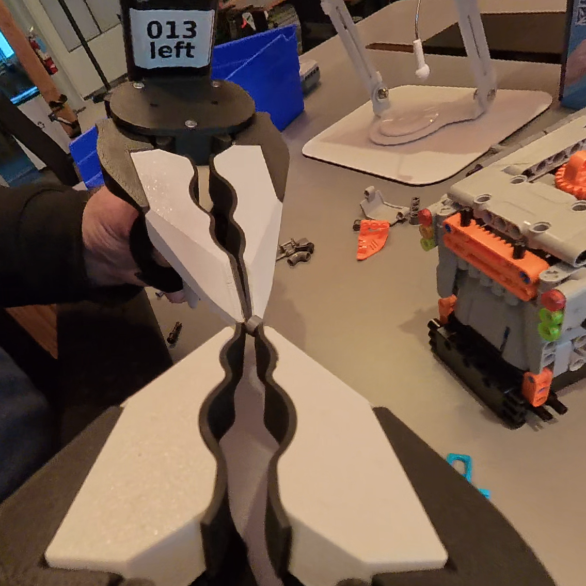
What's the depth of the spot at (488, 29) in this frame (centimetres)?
66.7cm.
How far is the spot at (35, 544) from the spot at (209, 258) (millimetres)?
120mm.
